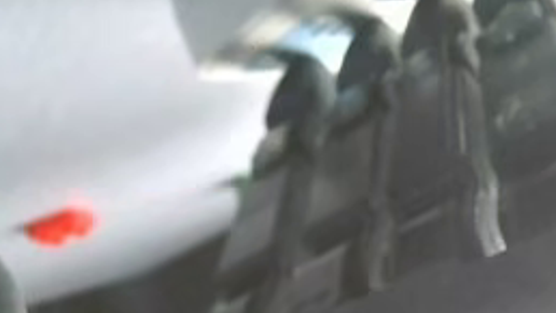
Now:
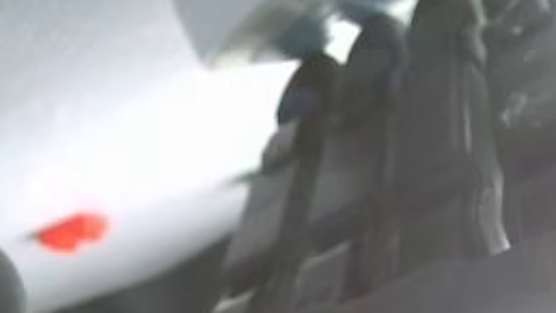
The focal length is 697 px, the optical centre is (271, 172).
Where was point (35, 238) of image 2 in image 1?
[23, 231]
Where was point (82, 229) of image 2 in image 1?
[71, 225]
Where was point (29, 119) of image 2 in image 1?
[26, 115]
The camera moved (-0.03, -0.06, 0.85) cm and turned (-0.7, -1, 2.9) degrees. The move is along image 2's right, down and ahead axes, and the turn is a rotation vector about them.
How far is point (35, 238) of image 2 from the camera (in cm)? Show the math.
Match in image 1: (23, 231)
Lens distortion: small
With the camera's turn undone = (23, 231) rotated by (0.7, 1, -2.9) degrees = (40, 234)
Parallax in x = 40 - 35 = 5 px, too small to triangulate
Depth by eye ≈ 39.2 cm
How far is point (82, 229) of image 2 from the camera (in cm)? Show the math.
Match in image 1: (71, 225)
Lens distortion: small
With the camera's turn undone = (71, 225) rotated by (0.7, 1, -2.9) degrees = (87, 226)
Parallax in x = 87 - 82 = 5 px, too small to triangulate
Depth by eye ≈ 39.9 cm
